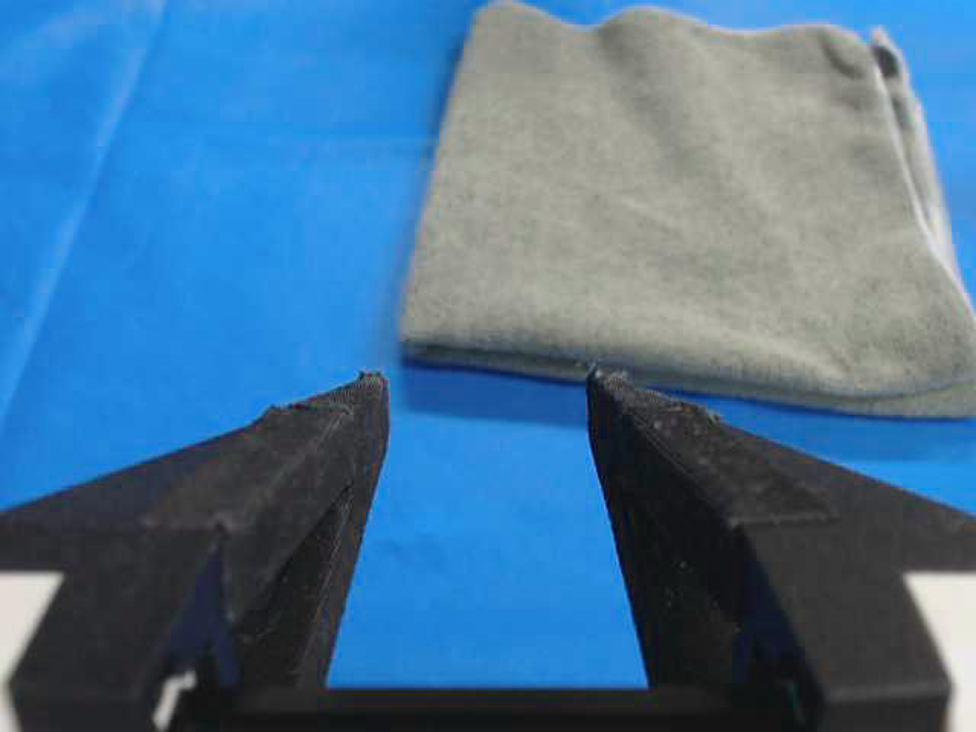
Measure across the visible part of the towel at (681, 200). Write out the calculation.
Actual size ≈ 23.3 cm
Endpoints: (434, 170), (948, 233)
Size in the image = √((948 - 434)² + (233 - 170)²) = 518 px
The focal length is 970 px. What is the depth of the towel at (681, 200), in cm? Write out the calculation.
Distance = focal length × actual size / size in the image = 970 × 23.3 / 518 = 43.6 cm
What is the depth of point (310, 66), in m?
0.53
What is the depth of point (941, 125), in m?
0.51
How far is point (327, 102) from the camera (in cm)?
50.5
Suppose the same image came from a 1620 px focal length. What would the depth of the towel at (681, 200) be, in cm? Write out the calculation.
Distance = focal length × actual size / size in the image = 1620 × 23.3 / 518 = 72.9 cm
